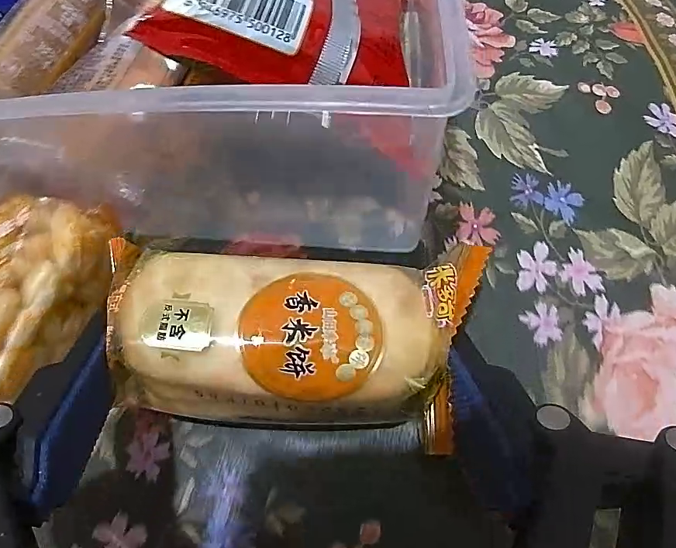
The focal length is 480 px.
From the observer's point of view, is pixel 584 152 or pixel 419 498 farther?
pixel 584 152

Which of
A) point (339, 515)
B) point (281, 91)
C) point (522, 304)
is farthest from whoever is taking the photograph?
point (522, 304)

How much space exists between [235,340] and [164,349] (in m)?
0.016

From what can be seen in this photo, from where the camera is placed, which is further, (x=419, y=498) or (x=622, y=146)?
(x=622, y=146)

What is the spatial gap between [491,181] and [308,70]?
0.237ft

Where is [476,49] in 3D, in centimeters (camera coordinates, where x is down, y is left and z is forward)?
(-9.2, -6.1, 18.1)

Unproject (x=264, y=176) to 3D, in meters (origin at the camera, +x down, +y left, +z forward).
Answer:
(-0.023, 0.017, 0.111)

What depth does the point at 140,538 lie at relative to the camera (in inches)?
4.21

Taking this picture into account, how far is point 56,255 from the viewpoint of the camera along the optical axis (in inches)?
4.63

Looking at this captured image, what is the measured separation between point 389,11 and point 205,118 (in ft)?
0.319

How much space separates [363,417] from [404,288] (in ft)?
0.103

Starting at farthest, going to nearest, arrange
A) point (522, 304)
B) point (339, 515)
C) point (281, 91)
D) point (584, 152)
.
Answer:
1. point (584, 152)
2. point (522, 304)
3. point (339, 515)
4. point (281, 91)

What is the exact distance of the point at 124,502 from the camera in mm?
111

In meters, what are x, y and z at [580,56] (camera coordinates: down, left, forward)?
(-0.089, -0.109, 0.175)

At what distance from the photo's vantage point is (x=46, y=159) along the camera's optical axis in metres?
0.109

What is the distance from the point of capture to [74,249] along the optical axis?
0.120 meters

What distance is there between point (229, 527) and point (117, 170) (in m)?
0.098

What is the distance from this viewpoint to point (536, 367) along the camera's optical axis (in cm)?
12.3

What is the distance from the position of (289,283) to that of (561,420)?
0.064 metres

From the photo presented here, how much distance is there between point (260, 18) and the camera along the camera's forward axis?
11.5 centimetres

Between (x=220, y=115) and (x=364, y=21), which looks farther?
(x=364, y=21)

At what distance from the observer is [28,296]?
0.363ft

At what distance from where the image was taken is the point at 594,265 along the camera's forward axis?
134 mm
